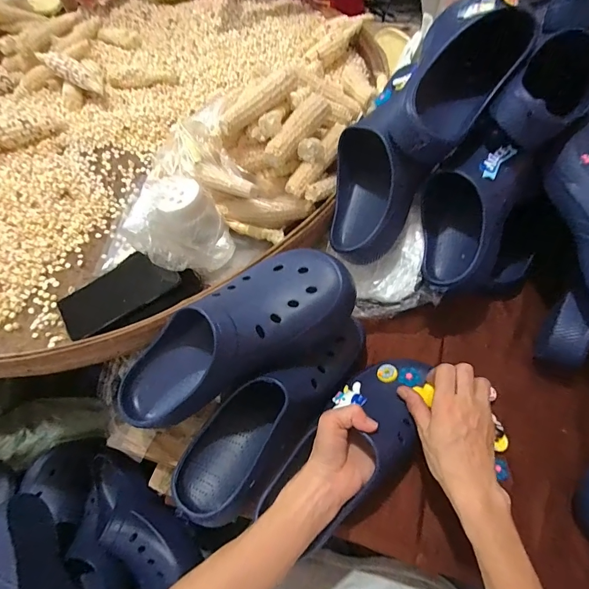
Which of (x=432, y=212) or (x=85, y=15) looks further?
(x=85, y=15)

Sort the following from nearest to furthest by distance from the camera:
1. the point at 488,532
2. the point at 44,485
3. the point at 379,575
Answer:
the point at 488,532 < the point at 379,575 < the point at 44,485

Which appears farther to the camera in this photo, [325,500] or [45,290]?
[45,290]

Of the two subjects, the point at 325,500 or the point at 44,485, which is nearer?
the point at 325,500

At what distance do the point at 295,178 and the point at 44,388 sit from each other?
99.2cm

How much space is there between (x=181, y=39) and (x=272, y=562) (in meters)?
1.14

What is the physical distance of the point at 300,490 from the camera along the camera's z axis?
0.38m

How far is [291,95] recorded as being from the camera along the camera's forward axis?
21.29 inches

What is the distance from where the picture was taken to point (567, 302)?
463 millimetres

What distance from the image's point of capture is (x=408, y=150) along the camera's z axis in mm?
447

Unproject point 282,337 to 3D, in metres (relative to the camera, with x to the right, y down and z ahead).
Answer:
(-0.013, 0.046, 0.401)

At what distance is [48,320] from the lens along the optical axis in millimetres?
575

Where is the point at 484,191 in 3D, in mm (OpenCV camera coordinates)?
(234, -128, 462)

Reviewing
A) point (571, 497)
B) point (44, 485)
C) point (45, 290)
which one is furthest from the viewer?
point (44, 485)

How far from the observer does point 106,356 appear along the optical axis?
1.583 ft

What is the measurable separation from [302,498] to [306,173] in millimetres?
411

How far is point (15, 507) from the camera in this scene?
2.000 ft

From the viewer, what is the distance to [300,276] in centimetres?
42.7

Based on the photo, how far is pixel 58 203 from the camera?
68.9 centimetres

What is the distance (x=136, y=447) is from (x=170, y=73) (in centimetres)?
81.7

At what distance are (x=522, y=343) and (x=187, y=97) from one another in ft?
2.67

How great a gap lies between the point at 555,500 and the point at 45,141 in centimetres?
105.5

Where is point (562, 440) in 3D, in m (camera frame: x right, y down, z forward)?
(0.325, 0.177, 0.455)
